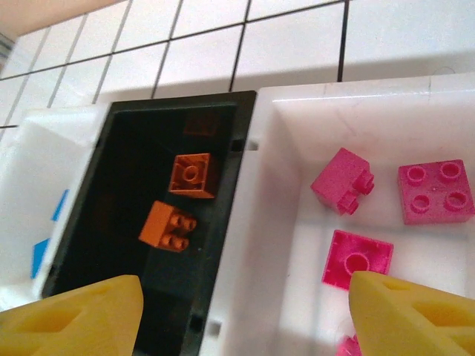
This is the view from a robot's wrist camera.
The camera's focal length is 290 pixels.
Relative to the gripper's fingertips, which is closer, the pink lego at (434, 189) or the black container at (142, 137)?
the pink lego
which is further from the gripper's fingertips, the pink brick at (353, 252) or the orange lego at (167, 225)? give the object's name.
the orange lego
